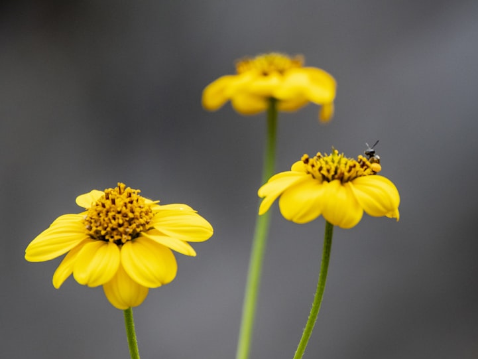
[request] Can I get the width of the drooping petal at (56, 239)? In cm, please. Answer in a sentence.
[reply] The breadth of the drooping petal at (56, 239) is about 0.5 cm.
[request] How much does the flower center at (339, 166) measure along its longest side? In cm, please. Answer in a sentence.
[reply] The object referred to as the flower center at (339, 166) is roughly 1.3 cm long.
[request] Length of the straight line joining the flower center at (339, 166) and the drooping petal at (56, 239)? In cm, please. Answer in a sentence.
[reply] The distance of the flower center at (339, 166) from the drooping petal at (56, 239) is about 4.8 cm.
